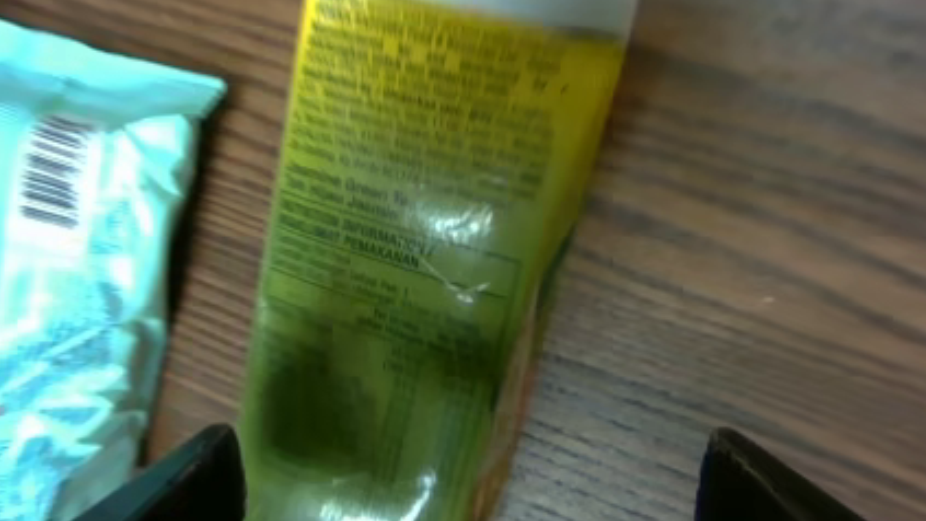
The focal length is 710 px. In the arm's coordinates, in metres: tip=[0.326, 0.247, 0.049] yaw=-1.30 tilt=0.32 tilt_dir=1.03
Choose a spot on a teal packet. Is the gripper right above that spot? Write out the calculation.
Teal packet: at (31, 130)
Going straight down, the gripper lands at: (467, 461)
Error right in the picture: about -0.101 m
Error up in the picture: about 0.039 m
Picture right, in the arm's axes = (cos(yaw), sin(yaw)) = (cos(-1.30), sin(-1.30)) = (0.267, -0.964)
Picture up, in the arm's axes = (-sin(yaw), cos(yaw)) = (0.964, 0.267)
Move = error right * picture right + error up * picture up = -0.101 * (0.267, -0.964) + 0.039 * (0.964, 0.267) = (0.011, 0.108) m
New position = tip + move = (0.326, 0.247) + (0.011, 0.108) = (0.337, 0.355) m
Length of the move = sqrt(0.011^2 + 0.108^2) = 0.109 m
Lined up (within 0.02 m)? 0.109 >= 0.02, so no
